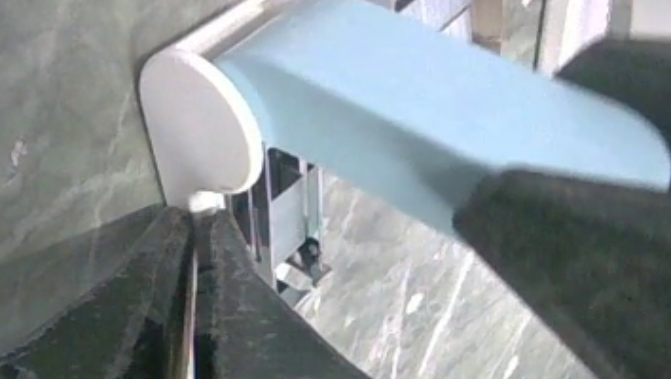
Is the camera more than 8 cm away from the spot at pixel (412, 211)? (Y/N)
Y
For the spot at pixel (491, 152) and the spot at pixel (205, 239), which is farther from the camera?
the spot at pixel (205, 239)
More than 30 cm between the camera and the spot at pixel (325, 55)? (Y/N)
N
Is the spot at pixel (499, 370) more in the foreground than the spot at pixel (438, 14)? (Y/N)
N
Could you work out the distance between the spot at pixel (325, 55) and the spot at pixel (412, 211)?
about 2.5 cm
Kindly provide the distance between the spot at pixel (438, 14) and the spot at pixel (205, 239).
about 9.3 cm
